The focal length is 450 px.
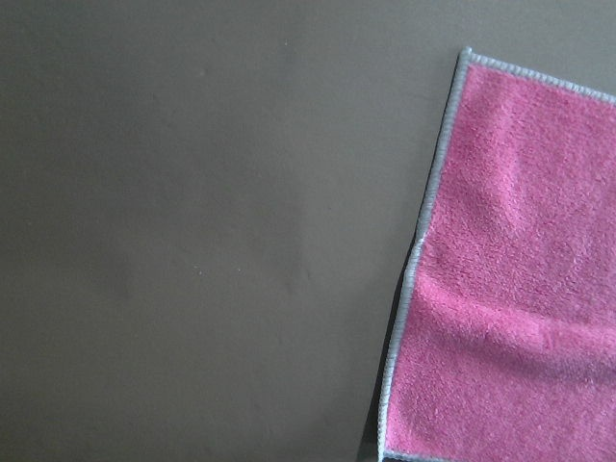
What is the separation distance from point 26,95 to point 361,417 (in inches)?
9.81

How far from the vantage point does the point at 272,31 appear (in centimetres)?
24.0

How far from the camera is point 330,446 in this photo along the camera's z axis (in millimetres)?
257

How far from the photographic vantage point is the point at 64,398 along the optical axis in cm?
23.7

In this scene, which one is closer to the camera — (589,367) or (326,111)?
(326,111)

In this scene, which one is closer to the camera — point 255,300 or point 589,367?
point 255,300

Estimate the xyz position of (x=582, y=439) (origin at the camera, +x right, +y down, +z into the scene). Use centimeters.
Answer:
(17.0, 12.8, 27.6)

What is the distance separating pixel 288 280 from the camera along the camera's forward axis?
24.9 cm

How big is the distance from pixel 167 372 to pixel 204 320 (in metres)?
0.03

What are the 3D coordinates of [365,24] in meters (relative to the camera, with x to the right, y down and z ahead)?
(0.031, -0.115, 0.247)

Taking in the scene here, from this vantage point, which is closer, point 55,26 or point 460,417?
point 55,26

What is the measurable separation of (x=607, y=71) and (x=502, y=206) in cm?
10.7

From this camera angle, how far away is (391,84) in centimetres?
25.1

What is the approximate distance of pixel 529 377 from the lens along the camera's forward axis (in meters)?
0.27

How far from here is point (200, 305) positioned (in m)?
0.24

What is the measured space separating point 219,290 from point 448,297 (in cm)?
12.9

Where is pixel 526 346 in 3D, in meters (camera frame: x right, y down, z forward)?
(0.125, 0.064, 0.257)

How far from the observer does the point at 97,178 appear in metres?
0.23

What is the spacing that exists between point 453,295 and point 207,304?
140mm

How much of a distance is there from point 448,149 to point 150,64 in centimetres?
16.8

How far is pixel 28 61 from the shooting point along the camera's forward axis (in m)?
0.23
